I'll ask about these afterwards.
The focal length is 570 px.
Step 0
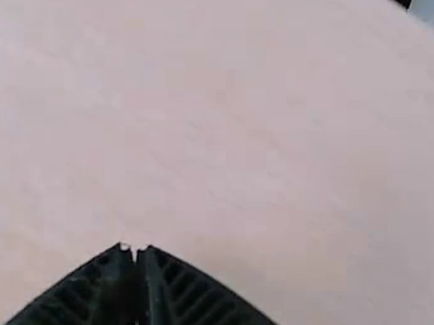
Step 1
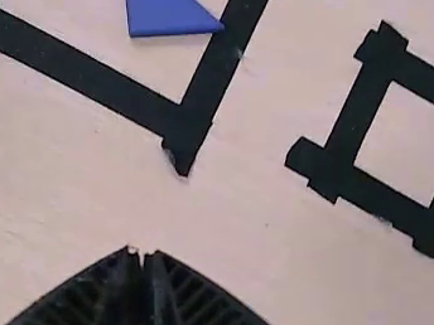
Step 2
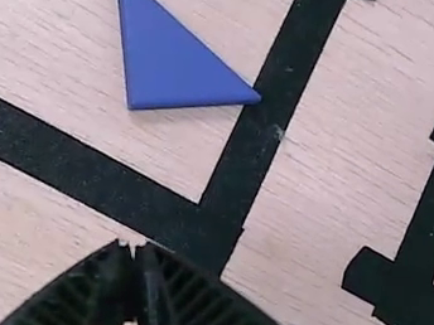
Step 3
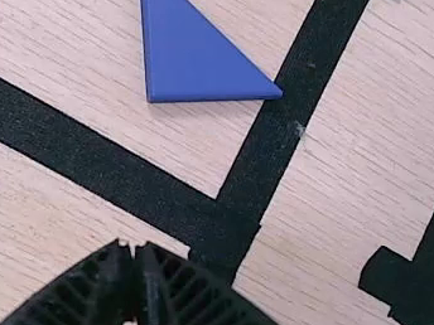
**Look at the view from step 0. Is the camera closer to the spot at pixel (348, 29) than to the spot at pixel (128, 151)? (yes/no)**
no

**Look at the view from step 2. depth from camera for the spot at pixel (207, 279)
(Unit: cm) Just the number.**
11.8

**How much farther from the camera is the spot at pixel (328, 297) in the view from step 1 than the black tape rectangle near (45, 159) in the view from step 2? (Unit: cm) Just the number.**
11.4

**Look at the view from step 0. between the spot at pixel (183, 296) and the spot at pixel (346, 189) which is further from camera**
spot at pixel (346, 189)

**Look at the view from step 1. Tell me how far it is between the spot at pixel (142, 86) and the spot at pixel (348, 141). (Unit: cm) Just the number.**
11.3

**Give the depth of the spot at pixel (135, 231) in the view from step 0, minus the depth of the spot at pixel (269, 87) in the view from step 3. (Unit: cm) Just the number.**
-3.7

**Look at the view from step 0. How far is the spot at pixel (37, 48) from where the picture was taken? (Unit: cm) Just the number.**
16.9

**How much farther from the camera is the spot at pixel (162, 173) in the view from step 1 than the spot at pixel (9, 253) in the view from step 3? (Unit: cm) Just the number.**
10.4

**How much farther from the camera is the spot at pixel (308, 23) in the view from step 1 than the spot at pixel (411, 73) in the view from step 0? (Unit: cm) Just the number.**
8.9

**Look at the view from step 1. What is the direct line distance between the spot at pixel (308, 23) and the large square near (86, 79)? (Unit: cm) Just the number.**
11.9

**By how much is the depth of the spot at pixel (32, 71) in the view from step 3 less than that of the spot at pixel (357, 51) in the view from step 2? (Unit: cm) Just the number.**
4.0

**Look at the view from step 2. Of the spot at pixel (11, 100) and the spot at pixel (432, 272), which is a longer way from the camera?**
spot at pixel (432, 272)

